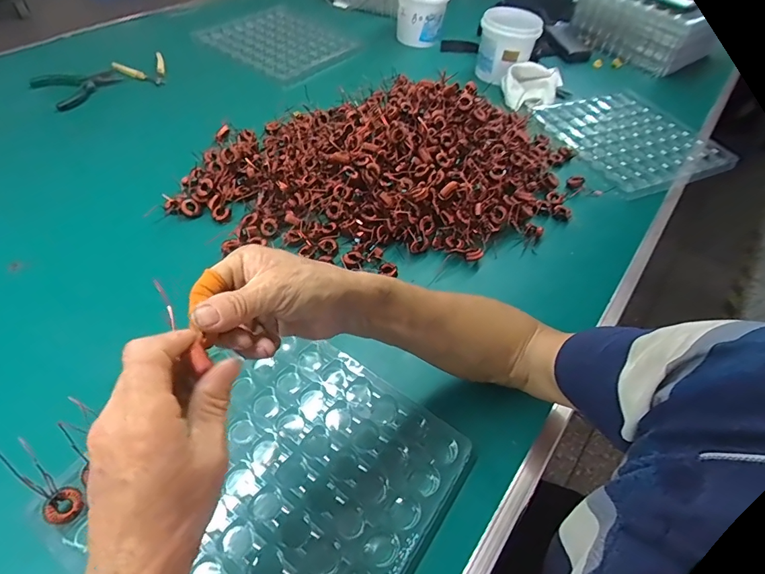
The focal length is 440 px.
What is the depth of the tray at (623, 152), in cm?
87.6
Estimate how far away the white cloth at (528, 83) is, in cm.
92.6
